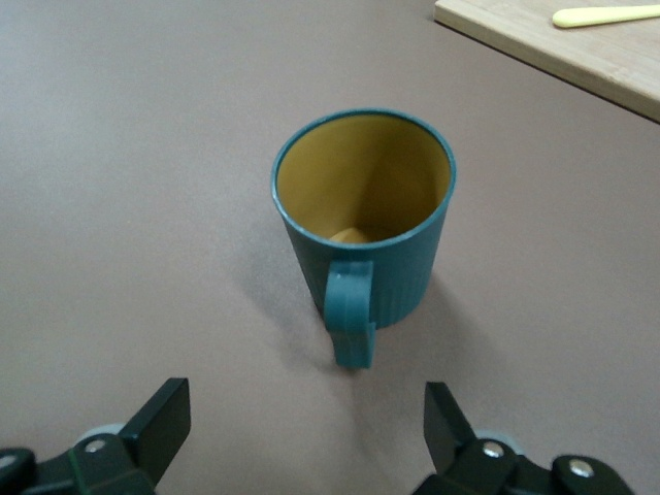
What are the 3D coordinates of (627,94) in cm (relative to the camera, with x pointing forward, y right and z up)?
(30.9, 23.0, 12.3)

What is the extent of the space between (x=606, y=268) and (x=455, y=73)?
21.5 centimetres

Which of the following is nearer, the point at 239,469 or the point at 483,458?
the point at 483,458

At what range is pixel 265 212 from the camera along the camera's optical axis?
29.4 centimetres

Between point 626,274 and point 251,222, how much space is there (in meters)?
0.24

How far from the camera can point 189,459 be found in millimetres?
209

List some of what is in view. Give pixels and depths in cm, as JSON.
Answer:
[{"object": "cup", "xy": [363, 232], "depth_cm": 27.4}]

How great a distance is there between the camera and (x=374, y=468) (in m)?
0.20

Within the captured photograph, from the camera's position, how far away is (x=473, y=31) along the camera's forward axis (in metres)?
0.38

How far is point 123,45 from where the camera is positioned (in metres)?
0.45

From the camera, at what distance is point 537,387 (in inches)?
8.31

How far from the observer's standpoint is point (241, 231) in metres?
0.29

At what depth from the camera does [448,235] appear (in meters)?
0.27

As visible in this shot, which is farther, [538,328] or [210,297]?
[210,297]

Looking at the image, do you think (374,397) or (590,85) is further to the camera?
(590,85)

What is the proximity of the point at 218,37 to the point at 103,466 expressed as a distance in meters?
0.45

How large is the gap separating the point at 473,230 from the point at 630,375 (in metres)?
0.12

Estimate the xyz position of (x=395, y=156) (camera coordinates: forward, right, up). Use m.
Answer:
(0.217, 0.034, 0.052)
